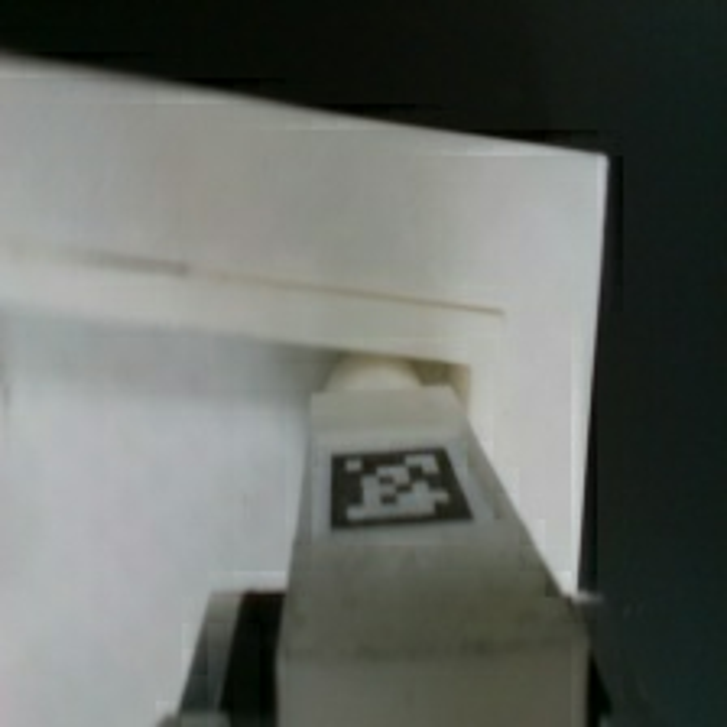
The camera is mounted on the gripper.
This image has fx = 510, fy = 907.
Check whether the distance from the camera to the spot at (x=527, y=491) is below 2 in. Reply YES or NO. NO
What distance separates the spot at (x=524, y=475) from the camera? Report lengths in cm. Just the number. 11.4
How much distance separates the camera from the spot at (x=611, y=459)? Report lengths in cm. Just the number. 14.4
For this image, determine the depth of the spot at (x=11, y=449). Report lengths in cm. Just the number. 13.8
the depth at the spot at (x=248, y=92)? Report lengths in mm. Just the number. 132
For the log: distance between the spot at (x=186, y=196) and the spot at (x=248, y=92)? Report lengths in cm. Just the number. 3.3
